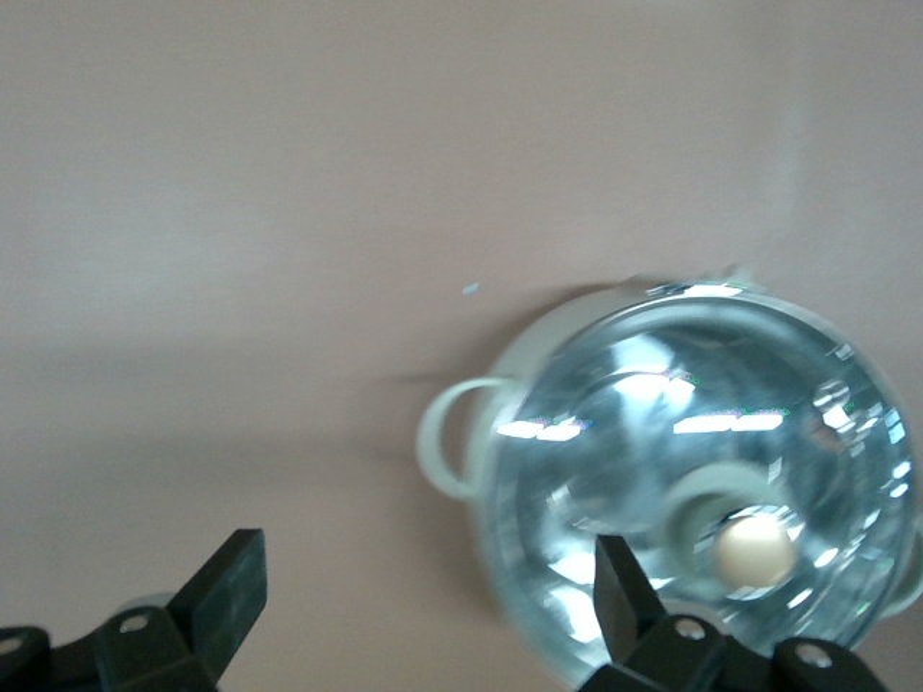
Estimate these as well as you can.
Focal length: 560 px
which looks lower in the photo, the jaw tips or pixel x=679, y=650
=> pixel x=679, y=650
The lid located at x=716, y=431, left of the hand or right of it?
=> right
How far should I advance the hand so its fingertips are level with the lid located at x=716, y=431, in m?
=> 0.152 meters
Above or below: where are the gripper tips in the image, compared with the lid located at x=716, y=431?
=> below
